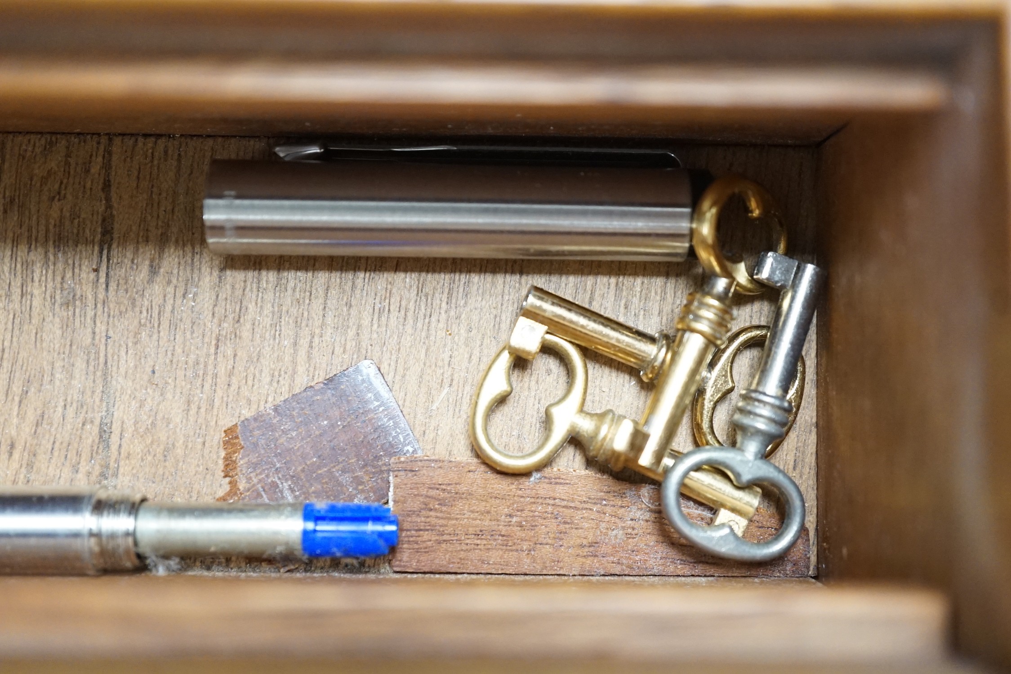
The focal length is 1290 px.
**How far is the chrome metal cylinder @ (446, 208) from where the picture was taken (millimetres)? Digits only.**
164

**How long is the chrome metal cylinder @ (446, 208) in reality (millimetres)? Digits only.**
62

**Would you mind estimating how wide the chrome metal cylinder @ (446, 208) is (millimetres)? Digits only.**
12

